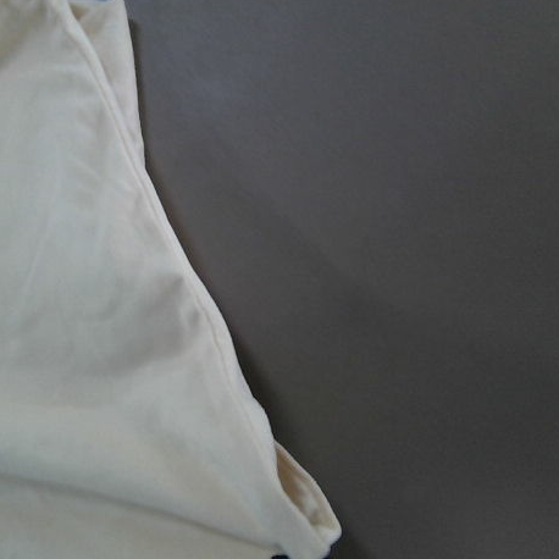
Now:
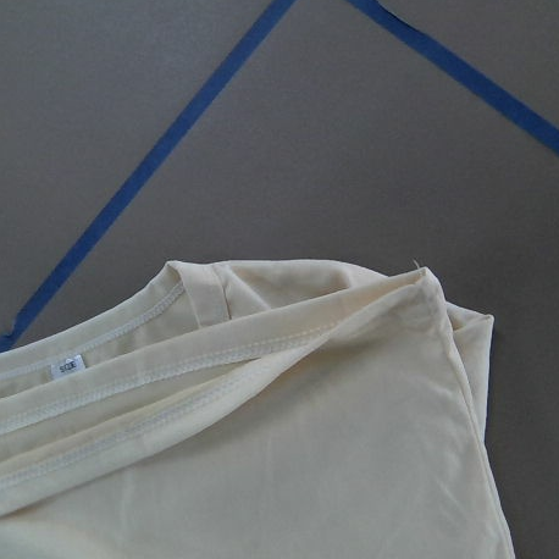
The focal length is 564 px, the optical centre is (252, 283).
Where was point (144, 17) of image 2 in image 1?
out of view
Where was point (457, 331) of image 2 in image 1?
moved
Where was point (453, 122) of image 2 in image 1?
out of view
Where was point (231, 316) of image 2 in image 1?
moved
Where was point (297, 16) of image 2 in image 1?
out of view
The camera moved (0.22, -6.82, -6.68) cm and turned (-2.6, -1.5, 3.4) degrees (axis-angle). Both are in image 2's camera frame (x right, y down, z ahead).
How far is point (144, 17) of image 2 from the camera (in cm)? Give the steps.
Same point in image 1: out of view, so can't triangulate
Depth ≈ 32.1 cm
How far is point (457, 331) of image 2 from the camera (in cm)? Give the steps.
Same point in image 1: it moved, so can't triangulate
Depth ≈ 27.3 cm
